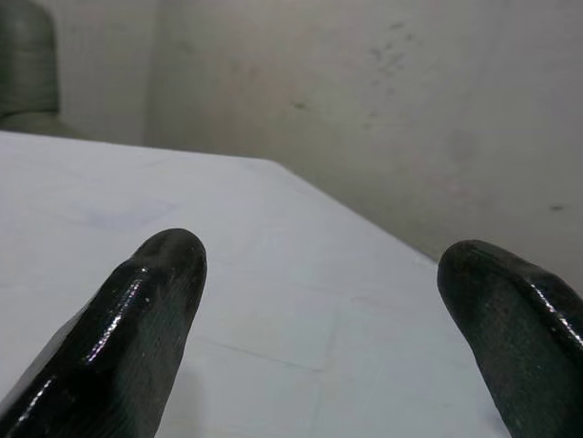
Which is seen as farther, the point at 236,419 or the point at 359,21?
the point at 359,21

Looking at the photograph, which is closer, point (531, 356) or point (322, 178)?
point (531, 356)

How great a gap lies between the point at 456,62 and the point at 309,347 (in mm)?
699

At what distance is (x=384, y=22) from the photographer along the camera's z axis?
794 mm

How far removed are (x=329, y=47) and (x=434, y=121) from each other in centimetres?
28.9

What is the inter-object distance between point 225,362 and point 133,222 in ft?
0.711

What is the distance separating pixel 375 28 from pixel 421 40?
100 millimetres

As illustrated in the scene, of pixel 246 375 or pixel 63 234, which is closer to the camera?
pixel 246 375

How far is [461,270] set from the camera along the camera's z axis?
3.57 inches

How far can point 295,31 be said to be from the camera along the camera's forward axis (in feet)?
3.055

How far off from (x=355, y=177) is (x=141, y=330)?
2.636 feet

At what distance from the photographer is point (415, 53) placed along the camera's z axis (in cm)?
78.2

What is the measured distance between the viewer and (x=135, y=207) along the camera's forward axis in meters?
0.462

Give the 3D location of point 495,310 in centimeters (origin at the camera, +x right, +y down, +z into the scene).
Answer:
(4.2, 1.9, 7.8)

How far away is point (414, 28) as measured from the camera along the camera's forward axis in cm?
77.9

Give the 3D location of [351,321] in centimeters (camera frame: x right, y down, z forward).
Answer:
(5.7, 9.8, 36.7)

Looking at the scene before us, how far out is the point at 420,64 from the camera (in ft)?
2.561

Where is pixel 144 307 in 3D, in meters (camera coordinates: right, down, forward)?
(-0.025, 0.015, 0.066)

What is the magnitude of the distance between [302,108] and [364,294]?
0.616m

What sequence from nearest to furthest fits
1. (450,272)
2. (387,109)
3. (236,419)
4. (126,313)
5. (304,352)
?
(126,313), (450,272), (236,419), (304,352), (387,109)

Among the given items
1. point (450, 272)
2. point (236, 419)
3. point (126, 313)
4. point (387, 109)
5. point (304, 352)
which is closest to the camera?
point (126, 313)

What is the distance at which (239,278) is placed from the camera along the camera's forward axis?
0.380m

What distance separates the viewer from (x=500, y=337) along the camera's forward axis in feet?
0.249
